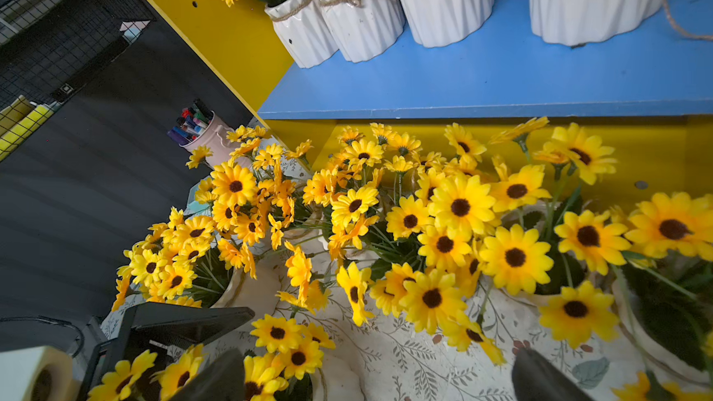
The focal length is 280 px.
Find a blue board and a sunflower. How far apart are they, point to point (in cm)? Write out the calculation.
Blue board: at (649, 72), depth: about 18.3 cm
Sunflower: at (676, 223), depth: about 14.7 cm
Gap in the image plane: about 9.3 cm
Depth gap = 18.3 - 14.7 = 3.6 cm
Distance = sqrt(gap in the image plane^2 + depth gap^2) = sqrt(9.3^2 + 3.6^2) = 10.0 cm
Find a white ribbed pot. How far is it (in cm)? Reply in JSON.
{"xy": [589, 2], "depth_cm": 19.5}
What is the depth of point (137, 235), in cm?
62.7
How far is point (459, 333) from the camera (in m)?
0.170
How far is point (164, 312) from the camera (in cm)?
21.8
